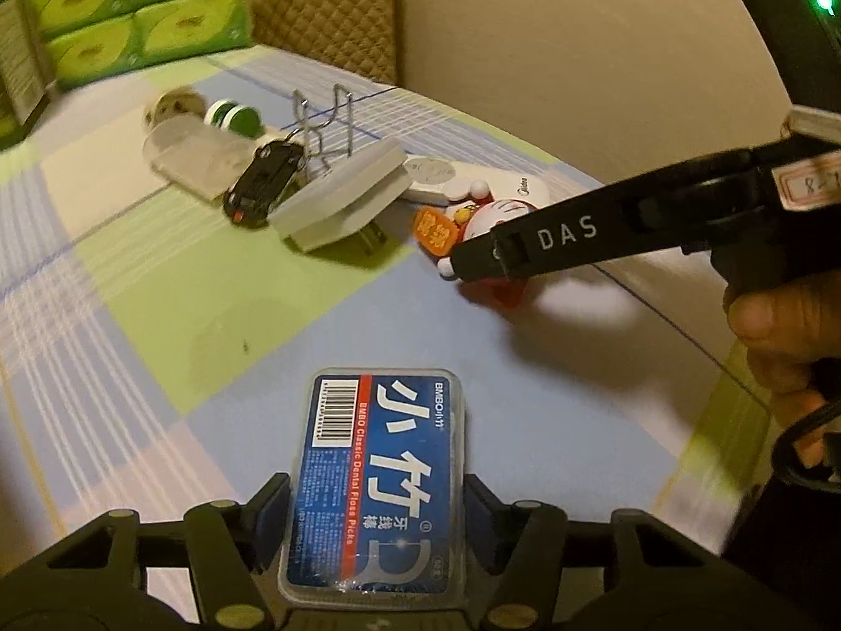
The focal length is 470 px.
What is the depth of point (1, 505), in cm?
15.8
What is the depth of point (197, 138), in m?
0.290
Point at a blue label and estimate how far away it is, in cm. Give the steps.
Location: (373, 496)
Edges: (298, 478), (451, 485)
Apparent span = √((451 − 298)² + (485 − 478)²) = 153 px
Real span ≈ 4.7 cm
Depth = focal length × real span ÷ apparent span = 470 × 4.7 ÷ 153 = 14.4 cm
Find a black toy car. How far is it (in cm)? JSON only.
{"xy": [265, 180], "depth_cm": 25.6}
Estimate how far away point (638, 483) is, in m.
0.176
